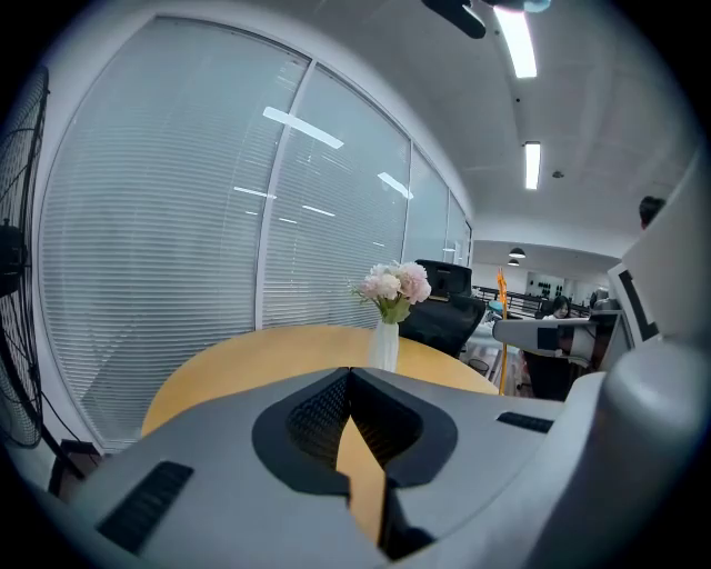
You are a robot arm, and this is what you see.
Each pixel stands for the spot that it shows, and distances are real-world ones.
the point at (x=296, y=299) ↔ the point at (x=402, y=131) distance - 1.74 m
depth reading for the point at (x=402, y=131) - 1.23 m
the point at (x=296, y=299) distance from viewpoint - 0.83 m
the point at (x=462, y=268) depth from viewpoint - 0.73 m
